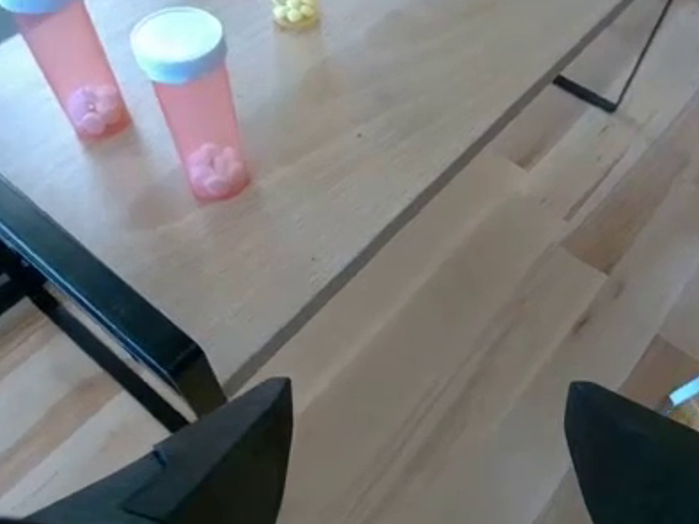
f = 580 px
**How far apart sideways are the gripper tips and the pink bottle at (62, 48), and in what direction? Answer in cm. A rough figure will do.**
Left: 12 centimeters.

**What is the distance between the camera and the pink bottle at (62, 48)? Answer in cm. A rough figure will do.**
Approximately 19 centimeters.

